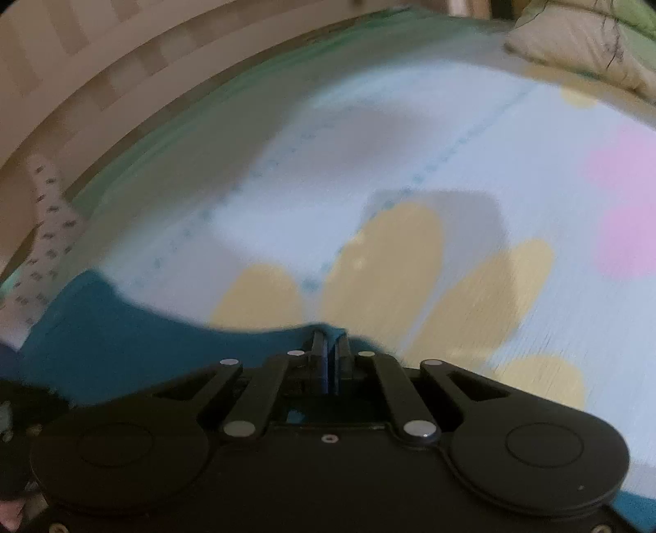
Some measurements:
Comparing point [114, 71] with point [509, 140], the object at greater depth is point [114, 71].
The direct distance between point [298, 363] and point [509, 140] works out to 0.311 meters.
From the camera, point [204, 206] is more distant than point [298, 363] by 0.234 meters.
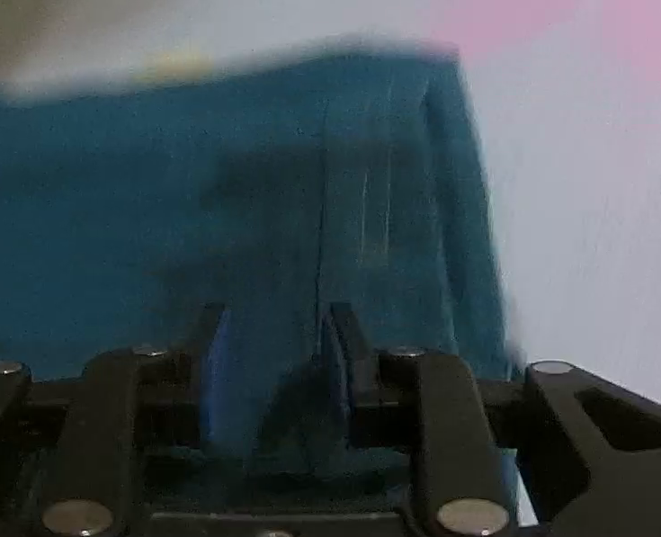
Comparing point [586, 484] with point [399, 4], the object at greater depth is point [399, 4].
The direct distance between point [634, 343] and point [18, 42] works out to 0.429 meters.
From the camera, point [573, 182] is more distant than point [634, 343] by 0.050 meters.
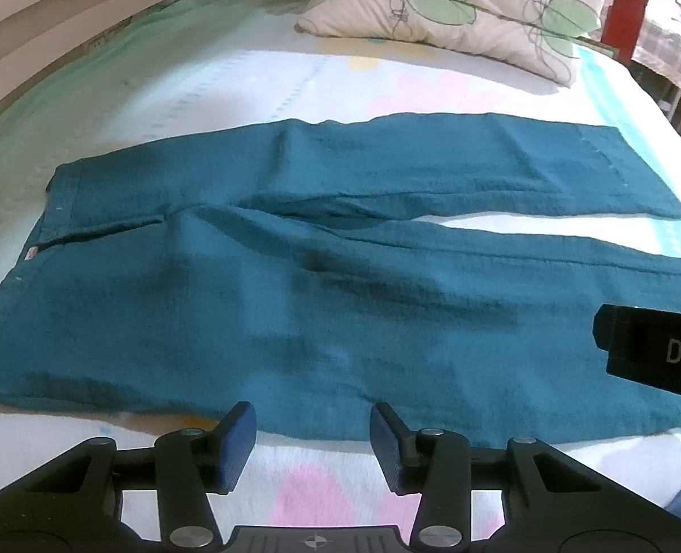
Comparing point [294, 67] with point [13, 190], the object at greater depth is point [294, 67].
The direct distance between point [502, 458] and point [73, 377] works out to 0.292 meters.
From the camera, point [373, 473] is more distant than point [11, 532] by 0.197 meters.
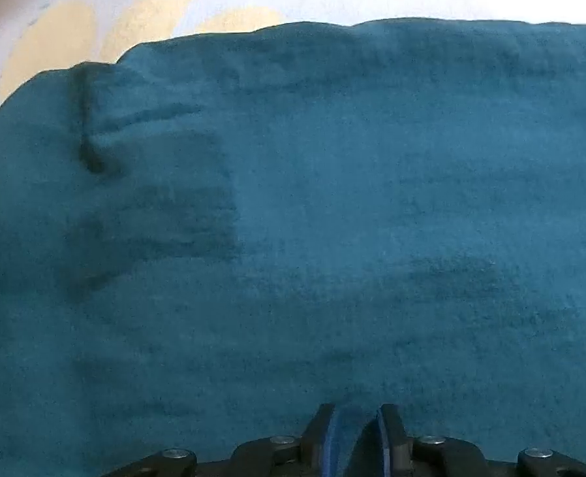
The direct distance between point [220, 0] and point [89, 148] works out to 0.130 meters.
